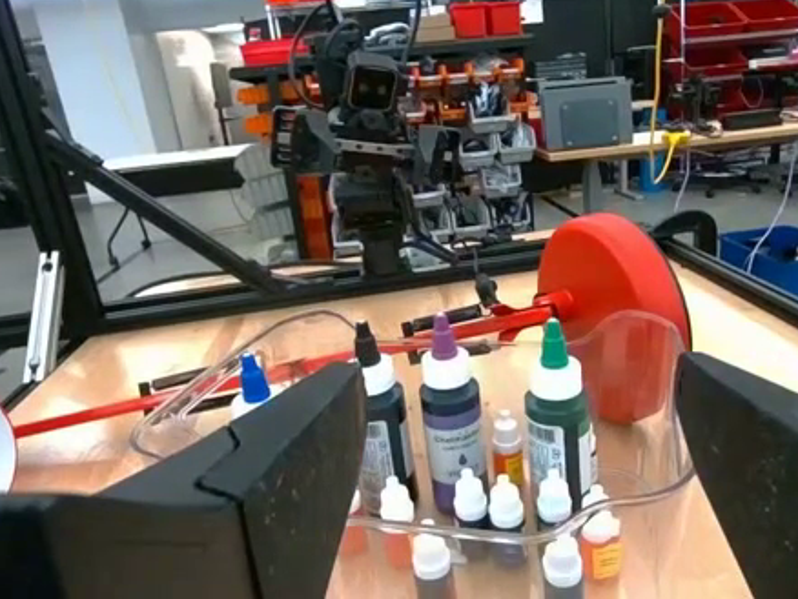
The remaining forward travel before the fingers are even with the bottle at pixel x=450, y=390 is 19 centimetres.
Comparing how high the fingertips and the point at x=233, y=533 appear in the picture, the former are higher.
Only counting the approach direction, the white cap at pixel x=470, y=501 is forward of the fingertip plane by 15 centimetres.
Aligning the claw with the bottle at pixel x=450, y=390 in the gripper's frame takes 2 centimetres left and 12 centimetres down.
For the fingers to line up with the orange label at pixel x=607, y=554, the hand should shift 6 centimetres right.
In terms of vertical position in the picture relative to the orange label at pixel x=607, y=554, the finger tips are further up.
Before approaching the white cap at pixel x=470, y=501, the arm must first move 1 centimetre left and 17 centimetres down.
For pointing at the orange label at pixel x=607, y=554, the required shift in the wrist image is down.
